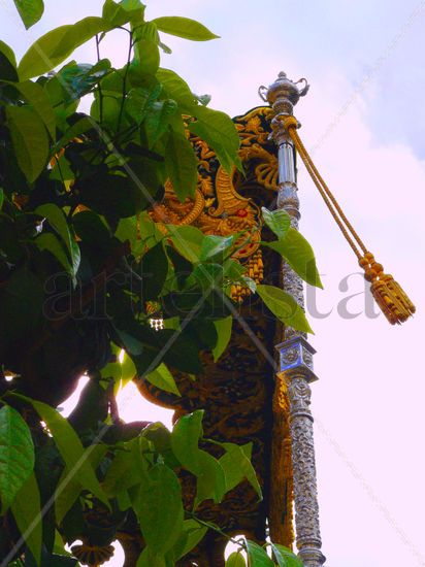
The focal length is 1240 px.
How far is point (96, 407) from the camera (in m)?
2.292
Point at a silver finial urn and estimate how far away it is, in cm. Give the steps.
Location: (284, 94)
Edge pixels: (263, 100), (308, 86)
Size in the image = √((308 − 263)² + (100 − 86)²) = 47 px
Physical size ≈ 16.0 cm
Distance = focal length × physical size / size in the image = 1240 × 16.0 / 47 = 422.1 cm
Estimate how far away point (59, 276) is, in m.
2.263
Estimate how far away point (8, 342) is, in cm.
218.4
